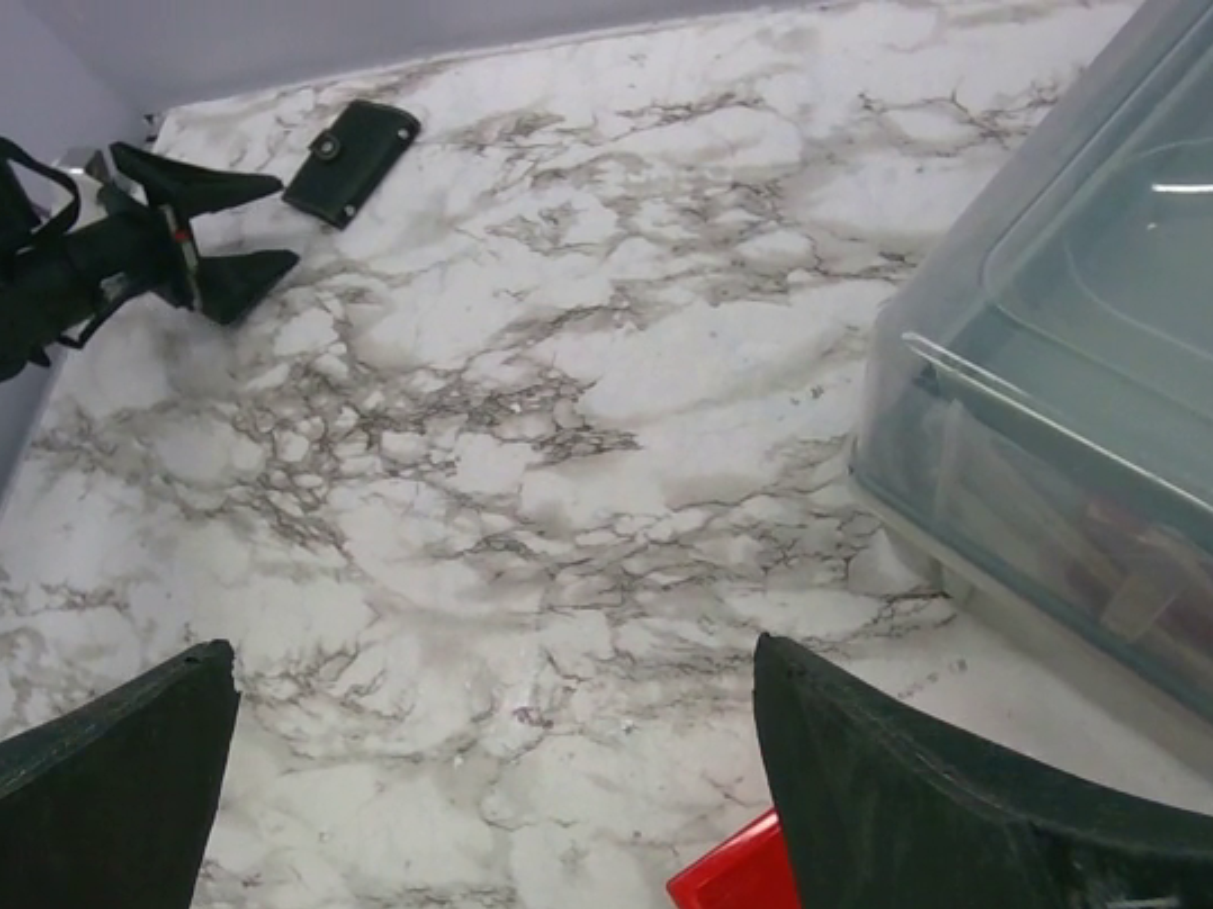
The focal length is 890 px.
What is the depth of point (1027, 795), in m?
0.080
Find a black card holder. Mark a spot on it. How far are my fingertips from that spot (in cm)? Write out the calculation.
Where the fingertips would meet: at (489, 662), depth ≈ 14.9 cm
Black card holder: at (349, 158), depth ≈ 69.5 cm
Ahead = object depth - fingertip depth = 69.5 - 14.9 = 54.6 cm
Right of the fingertips ≈ -13.2 cm
Down from the fingertips ≈ -32.6 cm
Straight-line distance = √(ahead² + right² + down²) = √(54.6² + (-13.2)² + (-32.6)²) = 64.9 cm
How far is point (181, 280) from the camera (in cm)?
64.1
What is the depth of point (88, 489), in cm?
70.8
